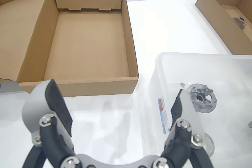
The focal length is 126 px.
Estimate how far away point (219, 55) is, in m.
0.230
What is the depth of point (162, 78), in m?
0.199
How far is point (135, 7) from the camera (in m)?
0.429
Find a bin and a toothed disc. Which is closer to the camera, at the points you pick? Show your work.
Bin: pixel (233, 68), depth: about 26.9 cm
Toothed disc: pixel (202, 101), depth: about 22.8 cm
Depths: 22.8 < 26.9
Closer: toothed disc
